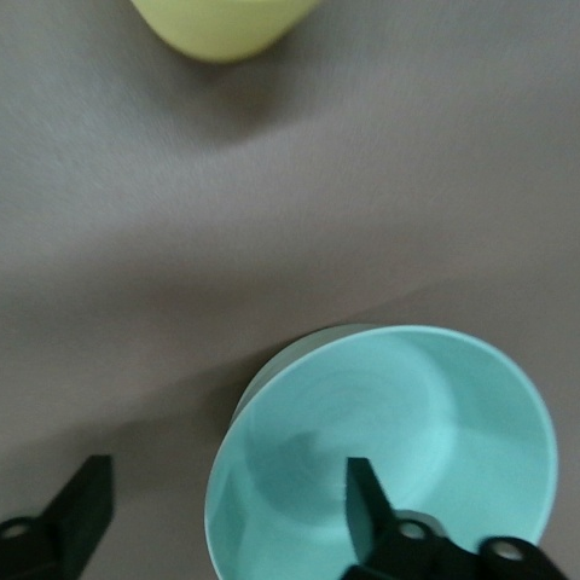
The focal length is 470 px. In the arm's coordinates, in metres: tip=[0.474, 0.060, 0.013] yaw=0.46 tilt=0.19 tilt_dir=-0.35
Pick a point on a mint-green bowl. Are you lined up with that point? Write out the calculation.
Mint-green bowl: at (401, 441)
Spot straight below the gripper: (229, 463)
Error right in the picture ≈ 0.074 m
Error up in the picture ≈ -0.010 m (measured in the arm's xy plane; from this camera angle, the point appears above the landing spot)
Picture right, in the arm's axes = (cos(yaw), sin(yaw)) = (cos(0.46), sin(0.46)) = (0.896, 0.444)
Picture up, in the arm's axes = (-sin(yaw), cos(yaw)) = (-0.444, 0.896)
Move = error right * picture right + error up * picture up = 0.074 * (0.896, 0.444) + (-0.010) * (-0.444, 0.896) = (0.071, 0.024) m
New position = tip + move = (0.474, 0.060) + (0.071, 0.024) = (0.545, 0.084) m
Length of the move = sqrt(0.071^2 + 0.024^2) = 0.075 m
Lined up (within 0.02 m)? 0.075 >= 0.02, so no
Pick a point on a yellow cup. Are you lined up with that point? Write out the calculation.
Yellow cup: at (221, 24)
Spot straight below the gripper: (229, 463)
Error right in the picture ≈ 0.002 m
Error up in the picture ≈ 0.142 m
Picture right, in the arm's axes = (cos(yaw), sin(yaw)) = (cos(0.46), sin(0.46)) = (0.896, 0.444)
Picture up, in the arm's axes = (-sin(yaw), cos(yaw)) = (-0.444, 0.896)
Move = error right * picture right + error up * picture up = 0.002 * (0.896, 0.444) + 0.142 * (-0.444, 0.896) = (-0.061, 0.128) m
New position = tip + move = (0.474, 0.060) + (-0.061, 0.128) = (0.413, 0.188) m
Length of the move = sqrt((-0.061)^2 + 0.128^2) = 0.142 m
Lined up (within 0.02 m)? 0.142 >= 0.02, so no
